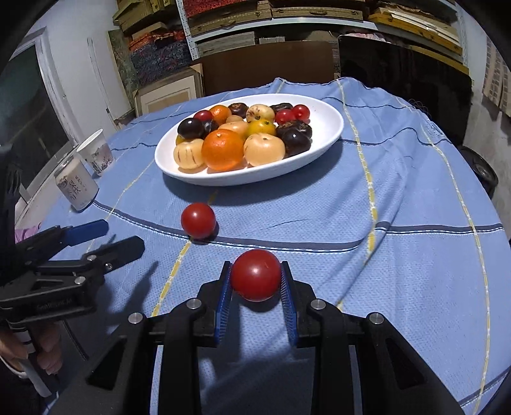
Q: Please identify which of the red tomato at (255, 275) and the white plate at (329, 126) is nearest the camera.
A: red tomato
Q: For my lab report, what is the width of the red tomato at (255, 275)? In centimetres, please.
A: 2.9
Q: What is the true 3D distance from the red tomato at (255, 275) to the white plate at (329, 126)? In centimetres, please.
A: 21.7
